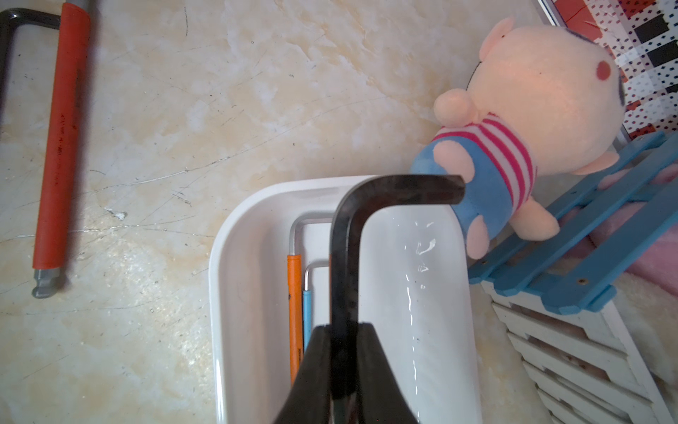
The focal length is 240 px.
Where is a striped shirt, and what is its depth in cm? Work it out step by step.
Location: (500, 143)
Opposite edges: (463, 127), (532, 187)
Apparent size = √((532 − 463)² + (187 − 127)²) = 91 px
True size ≈ 6.7 cm
Depth = focal length × true size ÷ apparent size = 240 × 6.7 ÷ 91 = 17.7 cm
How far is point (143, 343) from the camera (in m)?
0.183
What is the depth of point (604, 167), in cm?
18.6
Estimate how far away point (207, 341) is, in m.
0.191
